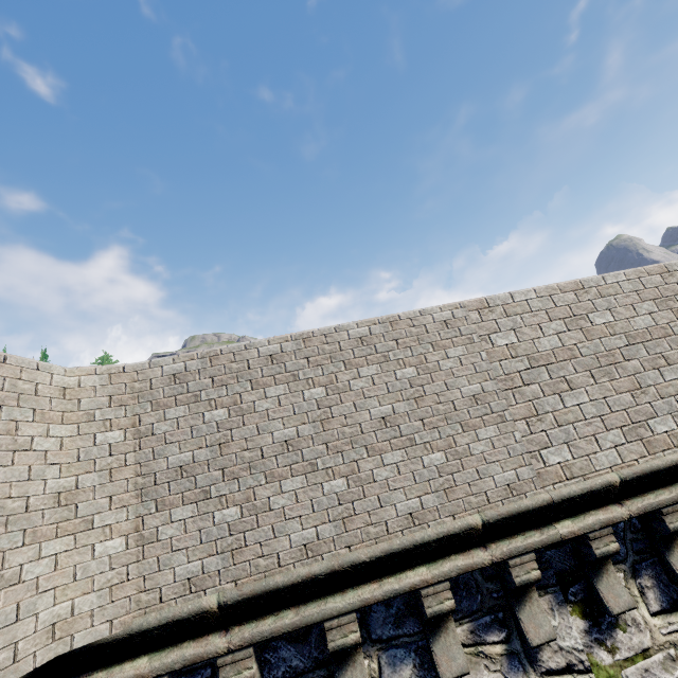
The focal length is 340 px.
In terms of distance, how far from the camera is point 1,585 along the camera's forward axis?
101 inches

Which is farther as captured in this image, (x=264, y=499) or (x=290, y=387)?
(x=290, y=387)

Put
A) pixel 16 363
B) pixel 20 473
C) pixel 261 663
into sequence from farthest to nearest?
pixel 261 663 → pixel 16 363 → pixel 20 473

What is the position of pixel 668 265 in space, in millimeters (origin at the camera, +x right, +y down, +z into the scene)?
(5027, -1122, 5164)

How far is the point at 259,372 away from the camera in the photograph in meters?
4.01

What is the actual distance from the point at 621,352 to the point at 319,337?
4.03 metres

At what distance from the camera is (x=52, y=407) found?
3.35 metres

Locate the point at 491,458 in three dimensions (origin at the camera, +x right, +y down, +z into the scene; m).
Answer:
(1.73, 1.36, 3.86)

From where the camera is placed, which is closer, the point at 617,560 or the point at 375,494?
the point at 375,494

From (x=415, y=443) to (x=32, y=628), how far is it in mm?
3664

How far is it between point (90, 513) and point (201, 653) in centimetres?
164

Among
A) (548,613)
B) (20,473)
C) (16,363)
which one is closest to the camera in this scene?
(20,473)

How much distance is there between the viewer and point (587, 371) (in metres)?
4.38

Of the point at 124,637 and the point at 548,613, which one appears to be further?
the point at 548,613

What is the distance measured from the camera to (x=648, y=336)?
4656 mm

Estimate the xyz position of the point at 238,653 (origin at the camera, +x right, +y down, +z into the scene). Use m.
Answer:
(-0.92, 2.90, 3.12)

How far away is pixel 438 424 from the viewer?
396 cm

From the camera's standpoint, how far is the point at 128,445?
3584mm

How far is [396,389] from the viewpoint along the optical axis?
407cm

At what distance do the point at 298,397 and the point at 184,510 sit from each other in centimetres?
159

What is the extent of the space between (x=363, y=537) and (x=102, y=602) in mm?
2421

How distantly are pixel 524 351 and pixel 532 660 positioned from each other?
3375 mm

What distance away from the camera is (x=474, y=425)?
3990mm
